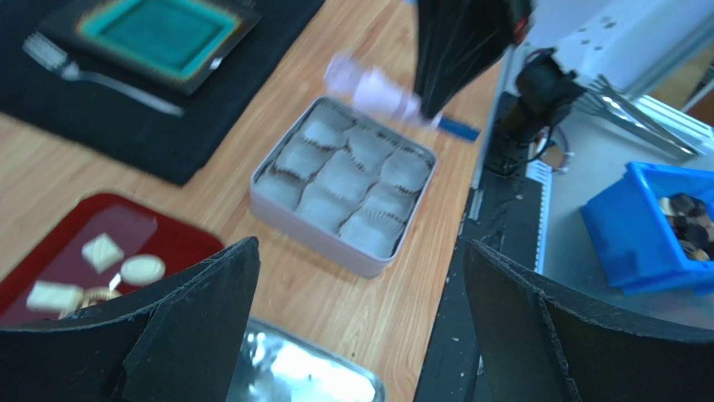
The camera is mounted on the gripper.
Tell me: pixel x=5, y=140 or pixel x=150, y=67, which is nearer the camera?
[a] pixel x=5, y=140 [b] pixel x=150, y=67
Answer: a
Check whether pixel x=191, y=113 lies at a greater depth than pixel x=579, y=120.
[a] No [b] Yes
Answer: a
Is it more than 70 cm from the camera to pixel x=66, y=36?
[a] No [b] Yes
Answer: a
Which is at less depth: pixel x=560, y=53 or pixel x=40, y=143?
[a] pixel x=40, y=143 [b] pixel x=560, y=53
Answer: a
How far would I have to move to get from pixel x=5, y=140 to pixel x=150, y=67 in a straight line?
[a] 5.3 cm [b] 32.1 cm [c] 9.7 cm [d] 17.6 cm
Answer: d
